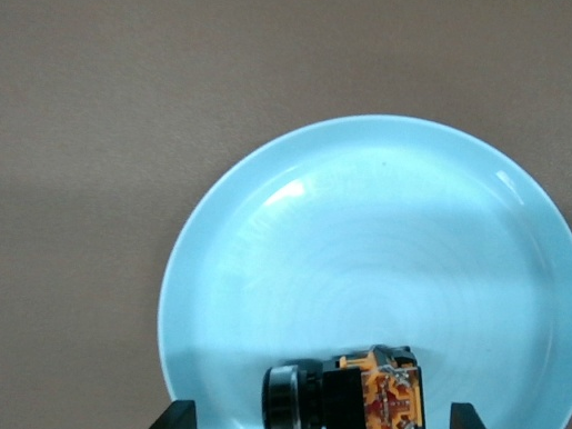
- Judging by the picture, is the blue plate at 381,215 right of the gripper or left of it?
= right
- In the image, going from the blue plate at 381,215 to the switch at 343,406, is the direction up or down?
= down
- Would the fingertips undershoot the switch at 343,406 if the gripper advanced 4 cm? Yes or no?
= No
